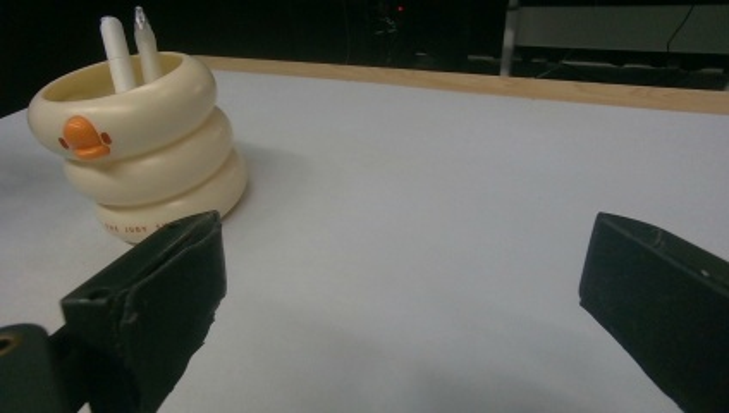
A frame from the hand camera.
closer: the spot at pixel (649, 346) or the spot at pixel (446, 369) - the spot at pixel (649, 346)
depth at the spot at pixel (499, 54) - 1639 millimeters
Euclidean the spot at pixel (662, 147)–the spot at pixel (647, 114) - 54 millimeters
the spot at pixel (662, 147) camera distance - 268 millimeters
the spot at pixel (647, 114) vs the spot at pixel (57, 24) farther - the spot at pixel (57, 24)
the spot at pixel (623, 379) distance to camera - 151 millimeters
